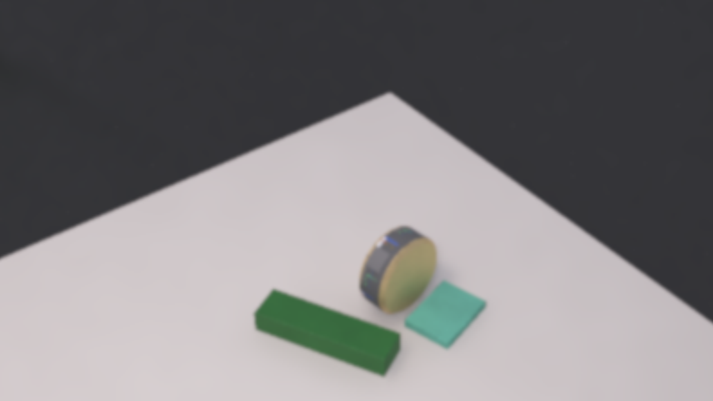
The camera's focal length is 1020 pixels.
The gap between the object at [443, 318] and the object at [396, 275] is 0.006m.
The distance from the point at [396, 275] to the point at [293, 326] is 0.110m.
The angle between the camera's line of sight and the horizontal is 40°.
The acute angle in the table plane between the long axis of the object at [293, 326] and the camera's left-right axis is 26°.
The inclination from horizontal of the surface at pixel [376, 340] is 0°.
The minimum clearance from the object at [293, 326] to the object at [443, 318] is 0.027m.
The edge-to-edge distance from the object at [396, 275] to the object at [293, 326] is 0.019m.
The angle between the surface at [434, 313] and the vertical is 90°.
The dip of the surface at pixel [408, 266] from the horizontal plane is 89°.
